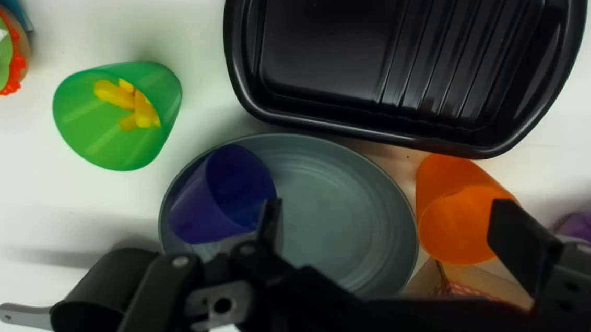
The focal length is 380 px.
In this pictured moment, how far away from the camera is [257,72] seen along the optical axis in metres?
0.322

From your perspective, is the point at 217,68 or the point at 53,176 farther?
the point at 53,176

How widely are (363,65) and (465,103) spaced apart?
95 millimetres

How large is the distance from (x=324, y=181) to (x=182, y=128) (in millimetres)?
142

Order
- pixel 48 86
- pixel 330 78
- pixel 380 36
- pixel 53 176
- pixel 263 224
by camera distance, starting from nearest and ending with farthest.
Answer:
pixel 263 224
pixel 380 36
pixel 330 78
pixel 48 86
pixel 53 176

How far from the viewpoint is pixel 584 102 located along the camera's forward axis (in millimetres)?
311

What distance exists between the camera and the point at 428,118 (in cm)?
33.0

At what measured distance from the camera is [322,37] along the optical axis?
0.305m

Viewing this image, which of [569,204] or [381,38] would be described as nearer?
[381,38]

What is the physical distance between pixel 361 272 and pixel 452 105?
0.201 metres

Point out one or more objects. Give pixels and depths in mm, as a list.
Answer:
- blue cup (221, 195): 310 mm
- plate (332, 220): 392 mm

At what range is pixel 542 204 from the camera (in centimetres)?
36.3

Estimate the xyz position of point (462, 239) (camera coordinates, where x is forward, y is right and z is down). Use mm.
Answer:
(327, 145, 64)

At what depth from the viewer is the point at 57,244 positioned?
45.0 centimetres

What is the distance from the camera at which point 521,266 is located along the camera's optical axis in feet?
0.433

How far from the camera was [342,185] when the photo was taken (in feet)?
1.208

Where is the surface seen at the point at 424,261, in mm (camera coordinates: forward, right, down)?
(412, 140, 104)

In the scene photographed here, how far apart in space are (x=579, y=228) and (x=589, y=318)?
32.5 cm
